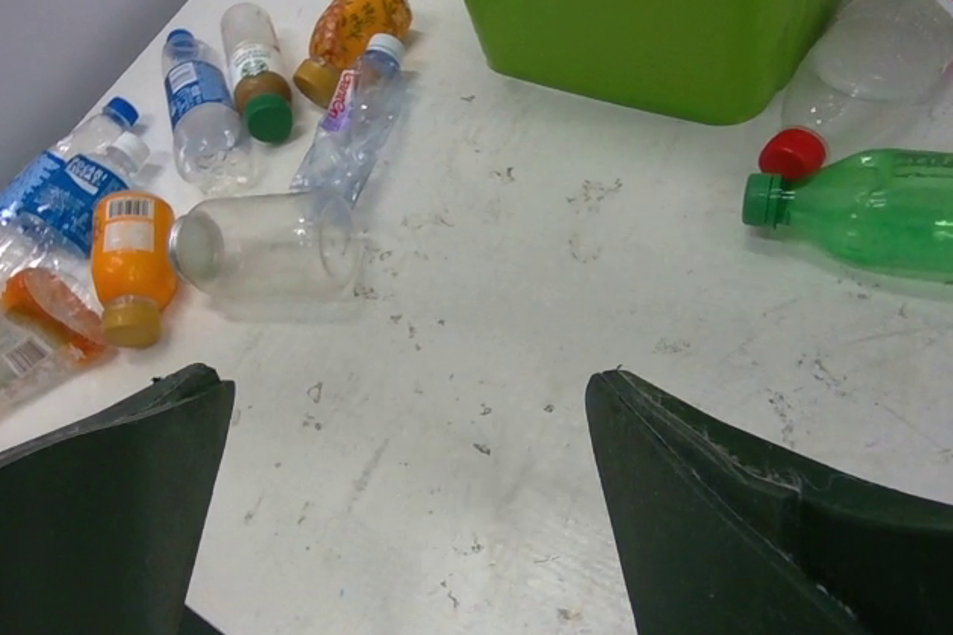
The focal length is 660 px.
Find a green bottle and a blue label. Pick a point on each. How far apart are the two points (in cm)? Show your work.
Green bottle: at (911, 212), depth: about 32.0 cm
Blue label: at (194, 80), depth: about 58.8 cm
Difference across the image: about 47.0 cm
Depth difference = 58.8 - 32.0 = 26.8 cm
Straight-line distance = sqrt(difference across the image^2 + depth difference^2) = sqrt(47.0^2 + 26.8^2) = 54.1 cm
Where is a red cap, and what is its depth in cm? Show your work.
Position in the image: (794, 151)
Edges: (793, 129), (793, 179)
Apparent span = 179 - 129 = 50 px
Actual span: about 2.8 cm
Distance = focal length * actual span / apparent span = 660 * 2.8 / 50 = 37.0 cm
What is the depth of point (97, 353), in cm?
50.8
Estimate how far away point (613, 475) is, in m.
0.13
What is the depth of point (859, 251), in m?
0.34
